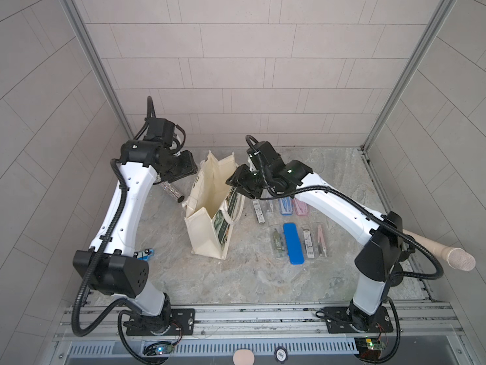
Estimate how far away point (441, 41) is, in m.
0.79
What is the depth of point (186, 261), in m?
0.86
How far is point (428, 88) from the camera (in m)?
0.84
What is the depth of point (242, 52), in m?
0.89
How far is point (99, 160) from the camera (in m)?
0.41
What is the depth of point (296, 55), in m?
0.90
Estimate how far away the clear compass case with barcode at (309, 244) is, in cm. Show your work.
True size ≈ 11.0 cm
Edges: (309, 228), (309, 259)
Size in pixels = 259 - 228 = 31 px
Focal length ≈ 240 px
Depth = focal length * true size / size in pixels = 240 * 11.0 / 31 = 85.2 cm
